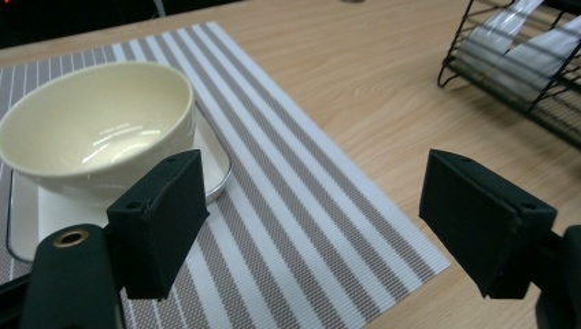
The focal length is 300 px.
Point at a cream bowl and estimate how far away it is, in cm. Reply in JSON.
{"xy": [91, 129], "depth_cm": 24.0}
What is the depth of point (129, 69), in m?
0.238
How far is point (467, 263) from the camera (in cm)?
7.9
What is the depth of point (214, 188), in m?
0.217
